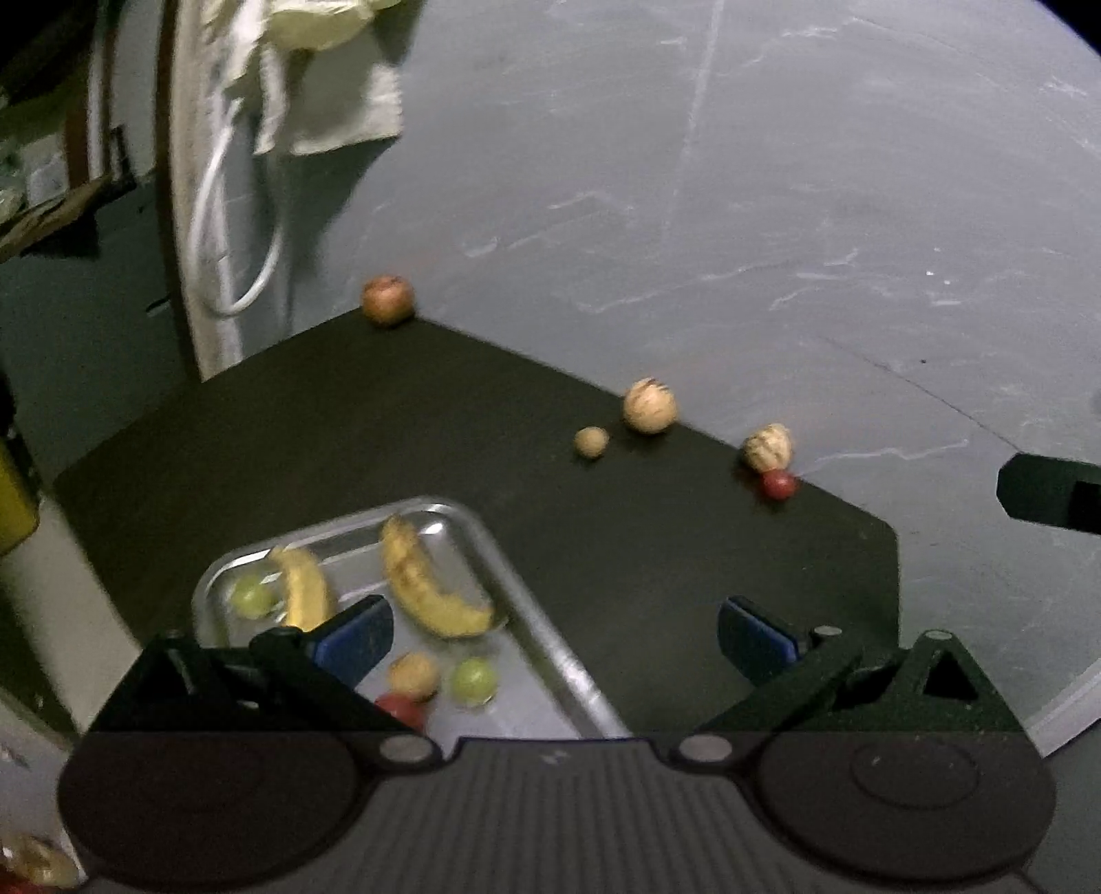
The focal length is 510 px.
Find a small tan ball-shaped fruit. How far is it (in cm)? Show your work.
Position in the image: (647, 405)
Edges: (650, 378), (650, 434)
Size in the image = 434 - 378 = 56 px
Physical size: about 5.2 cm
Depth = focal length * physical size / size in the image = 510 * 5.2 / 56 = 47.4 cm
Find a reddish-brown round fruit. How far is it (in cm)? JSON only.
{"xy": [399, 703], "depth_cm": 23.4}
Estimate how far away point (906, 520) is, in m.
0.452
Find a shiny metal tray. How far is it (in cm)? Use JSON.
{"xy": [548, 696], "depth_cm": 27.9}
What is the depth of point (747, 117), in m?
0.329
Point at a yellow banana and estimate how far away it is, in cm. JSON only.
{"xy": [437, 609], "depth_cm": 28.3}
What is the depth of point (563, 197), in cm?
44.9
